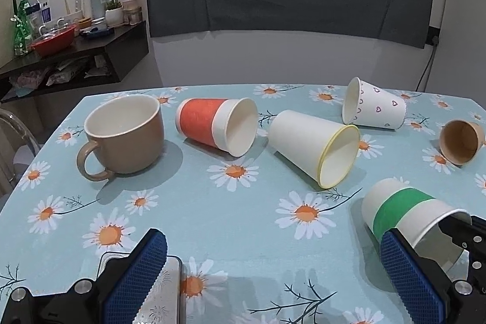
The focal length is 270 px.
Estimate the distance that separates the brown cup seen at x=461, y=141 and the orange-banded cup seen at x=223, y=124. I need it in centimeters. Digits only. 38.5
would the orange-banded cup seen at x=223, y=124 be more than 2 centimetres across yep
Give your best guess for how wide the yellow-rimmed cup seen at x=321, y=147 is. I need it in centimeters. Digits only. 6.3
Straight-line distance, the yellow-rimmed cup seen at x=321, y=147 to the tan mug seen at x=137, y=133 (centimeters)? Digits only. 19.4
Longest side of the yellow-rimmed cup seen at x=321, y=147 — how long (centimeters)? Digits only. 10.9
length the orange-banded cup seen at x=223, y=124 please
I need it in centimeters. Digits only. 10.9
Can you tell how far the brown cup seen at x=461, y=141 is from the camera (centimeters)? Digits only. 37.1
